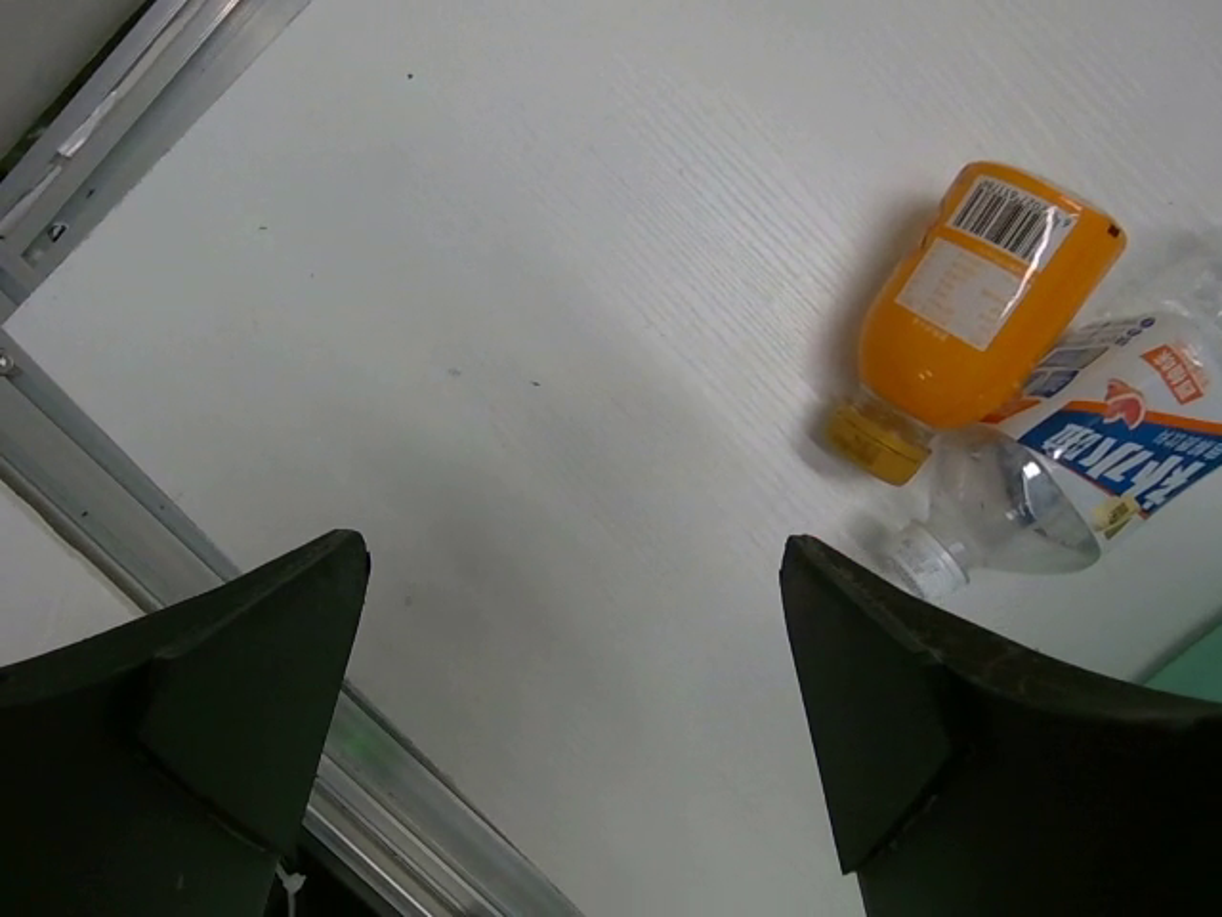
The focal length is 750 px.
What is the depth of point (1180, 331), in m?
0.26
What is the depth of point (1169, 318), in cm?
26.7
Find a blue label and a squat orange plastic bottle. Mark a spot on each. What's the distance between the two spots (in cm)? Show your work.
Blue label: at (1148, 463), depth ~ 26.3 cm
Squat orange plastic bottle: at (1012, 256), depth ~ 25.2 cm
Gap across the image ~ 8.9 cm
Depth gap = 26.3 - 25.2 = 1.1 cm
Distance = sqrt(gap across the image**2 + depth gap**2) = sqrt(8.9**2 + 1.1**2) = 9.0 cm
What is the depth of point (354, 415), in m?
0.33
